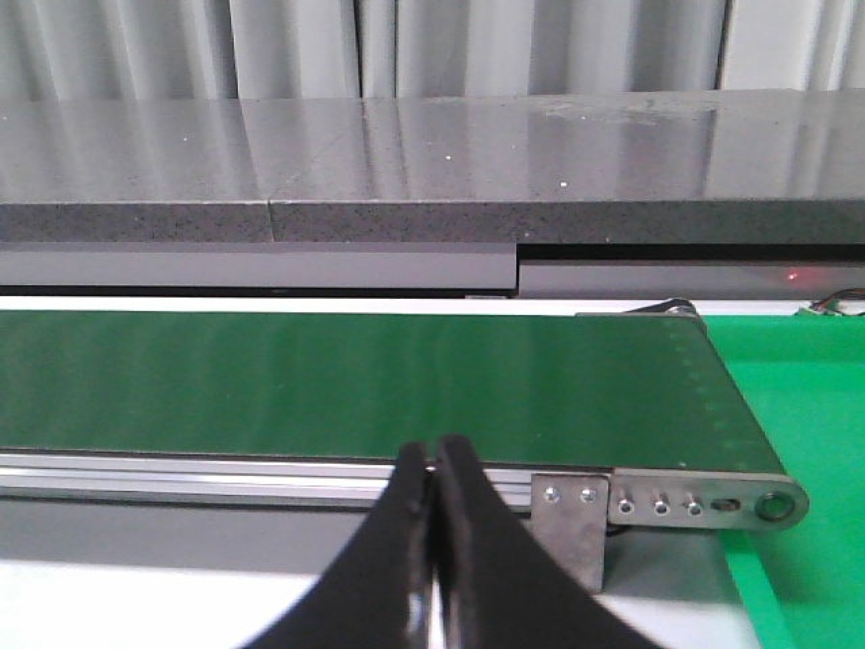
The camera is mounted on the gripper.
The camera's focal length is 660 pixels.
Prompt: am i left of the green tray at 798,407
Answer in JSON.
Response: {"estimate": true}

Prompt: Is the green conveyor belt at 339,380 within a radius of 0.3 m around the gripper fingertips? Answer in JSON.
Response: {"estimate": true}

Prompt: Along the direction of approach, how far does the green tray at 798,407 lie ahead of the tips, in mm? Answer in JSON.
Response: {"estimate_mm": 292}

